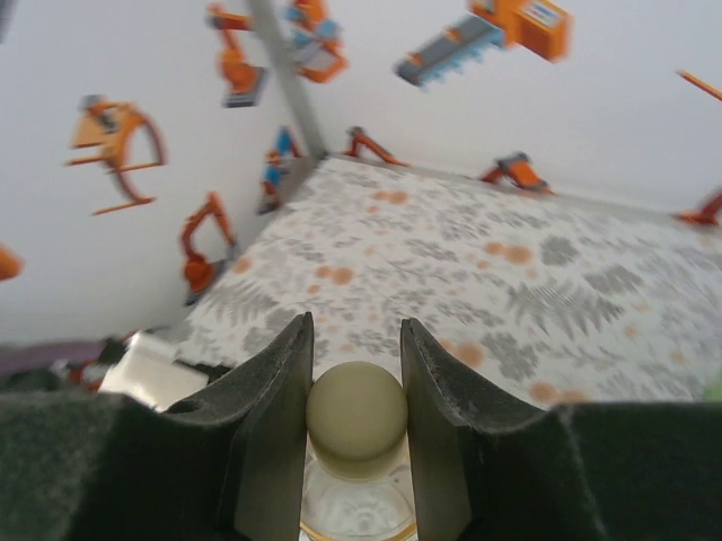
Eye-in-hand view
Given the pale yellowish cap at (357, 406) and the point at (115, 309), return the one closer to the camera.
A. the pale yellowish cap at (357, 406)
B. the point at (115, 309)
A
what is distance of the point at (583, 336) to the camera
A. 0.30 meters
B. 0.60 meters
C. 0.15 meters
B
How much distance separates the camera from the point at (289, 129)?
A. 0.59 meters
B. 0.98 meters
C. 0.35 meters
D. 0.21 meters
B
Depth-wise, the point at (454, 414) or the point at (244, 124): which comes first?
A. the point at (454, 414)
B. the point at (244, 124)
A
Along the viewing direction, how far away is the point at (658, 384)?
A. 0.29 meters
B. 0.54 meters
B
Estimate the camera's range to the point at (243, 200).
A. 1.45 meters
B. 0.93 meters
B
